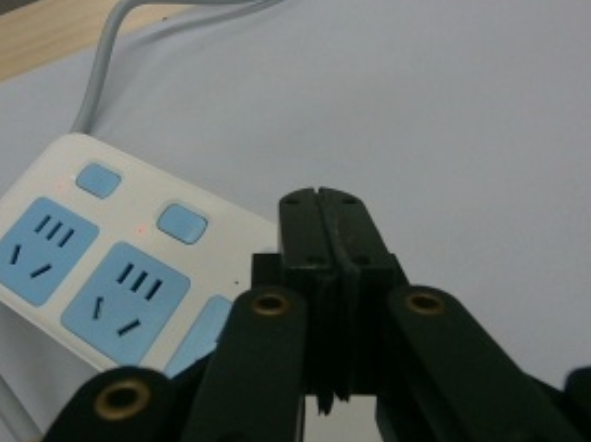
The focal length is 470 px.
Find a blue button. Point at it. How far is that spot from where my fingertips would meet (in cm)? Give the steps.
Where the fingertips would meet: pixel (319, 226), depth: about 11.4 cm
Blue button: pixel (180, 224), depth: about 16.9 cm
Forward = object depth - fingertip depth = 16.9 - 11.4 = 5.5 cm
Right of the fingertips: about -4.5 cm
Down from the fingertips: about 0.3 cm
Distance = sqrt(forward^2 + right^2 + down^2) = sqrt(5.5^2 + (-4.5)^2 + 0.3^2) = 7.1 cm
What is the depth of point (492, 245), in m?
0.184
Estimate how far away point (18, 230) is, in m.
0.176
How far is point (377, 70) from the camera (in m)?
0.235
